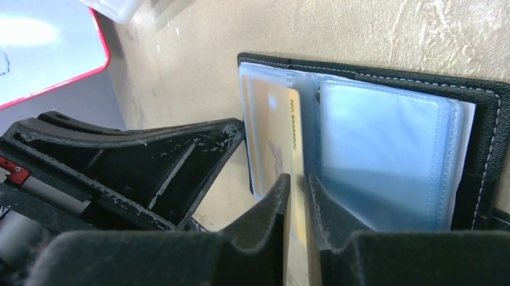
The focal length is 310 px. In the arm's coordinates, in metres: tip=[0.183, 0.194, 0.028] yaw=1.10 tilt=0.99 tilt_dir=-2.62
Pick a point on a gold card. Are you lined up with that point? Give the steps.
Gold card: pixel (273, 118)
Where the gripper would land, going straight down: (328, 166)
Gap right in the picture ≈ -0.032 m
Gap up in the picture ≈ 0.021 m
Picture right, in the arm's axes = (cos(yaw), sin(yaw)) = (cos(1.10), sin(1.10)) = (0.454, 0.891)
Picture up, in the arm's axes = (-sin(yaw), cos(yaw)) = (-0.891, 0.454)
Move = gap right · picture right + gap up · picture up = -0.032 · (0.454, 0.891) + 0.021 · (-0.891, 0.454) = (-0.033, -0.019) m
Target = tip + move = (0.183, 0.194) + (-0.033, -0.019) = (0.150, 0.175) m
Length of the move = √((-0.033)² + (-0.019)²) = 0.038 m
Lined up (within 0.02 m)? 0.038 ≥ 0.02, so no
